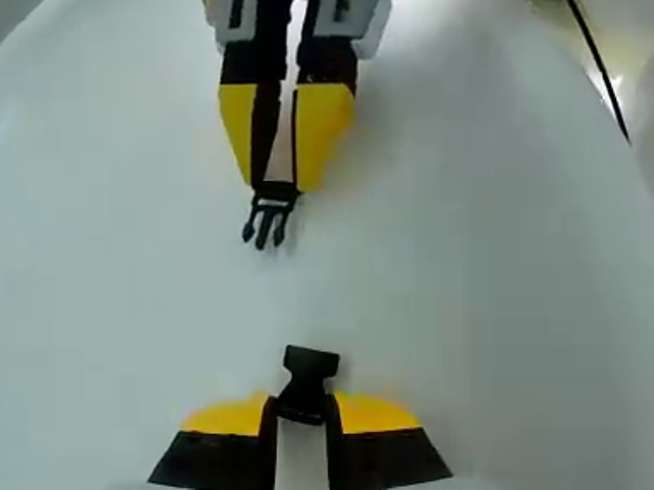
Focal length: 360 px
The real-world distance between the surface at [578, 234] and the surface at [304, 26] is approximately 16.2 cm.
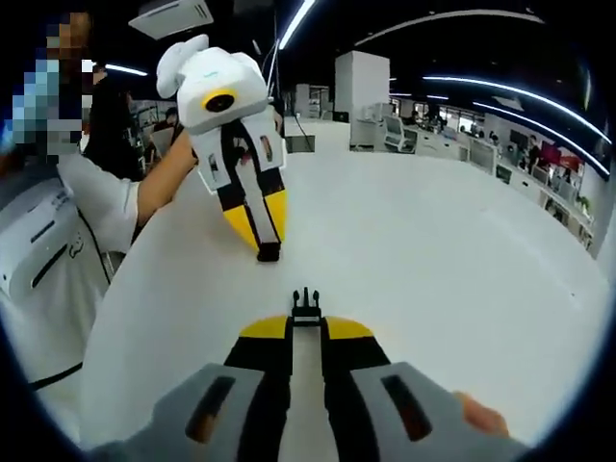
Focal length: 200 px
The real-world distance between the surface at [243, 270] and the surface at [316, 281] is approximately 6.9 cm.
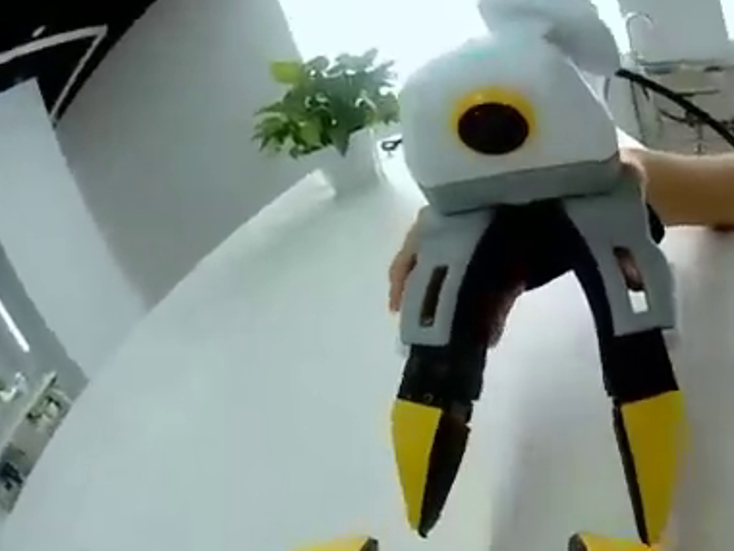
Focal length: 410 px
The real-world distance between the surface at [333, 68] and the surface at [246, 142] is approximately 174.1 cm.
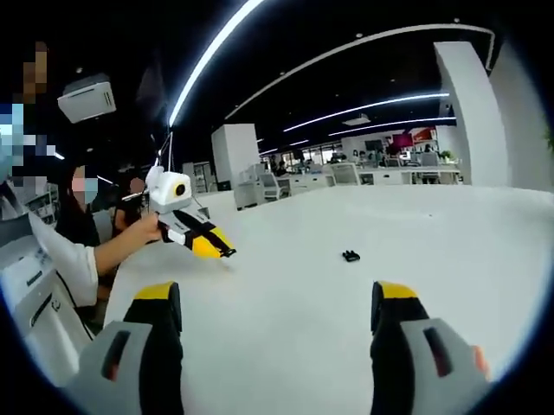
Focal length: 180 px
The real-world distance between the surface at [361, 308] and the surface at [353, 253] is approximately 11.3 cm.
